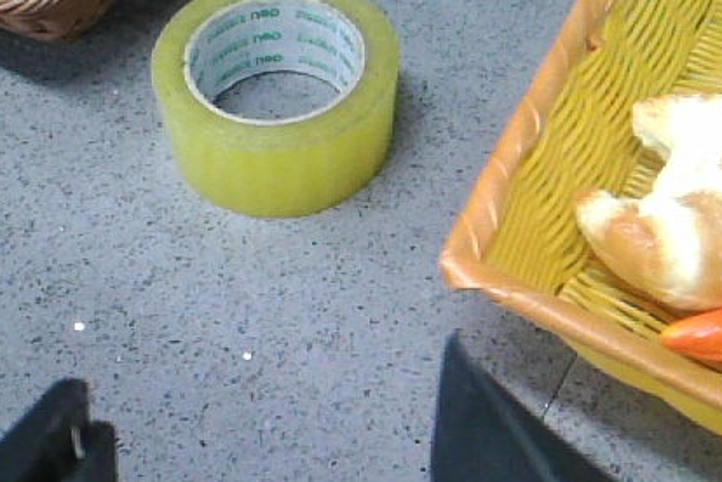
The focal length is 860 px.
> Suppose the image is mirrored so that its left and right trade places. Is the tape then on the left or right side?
right
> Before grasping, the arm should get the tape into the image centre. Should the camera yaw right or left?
left
